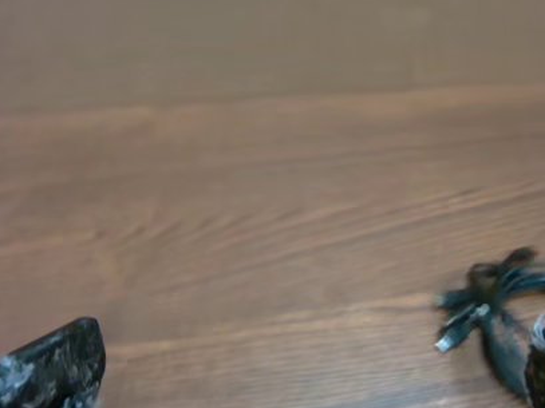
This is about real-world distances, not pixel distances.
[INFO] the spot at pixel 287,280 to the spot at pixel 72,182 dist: 25.8 cm
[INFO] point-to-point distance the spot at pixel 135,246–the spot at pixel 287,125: 25.3 cm
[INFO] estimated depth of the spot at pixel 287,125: 55.2 cm
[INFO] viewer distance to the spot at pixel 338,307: 32.7 cm
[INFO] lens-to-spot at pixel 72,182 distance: 46.7 cm
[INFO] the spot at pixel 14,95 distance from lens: 57.9 cm
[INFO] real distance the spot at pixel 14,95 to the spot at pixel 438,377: 58.4 cm
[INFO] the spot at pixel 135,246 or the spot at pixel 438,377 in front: the spot at pixel 438,377
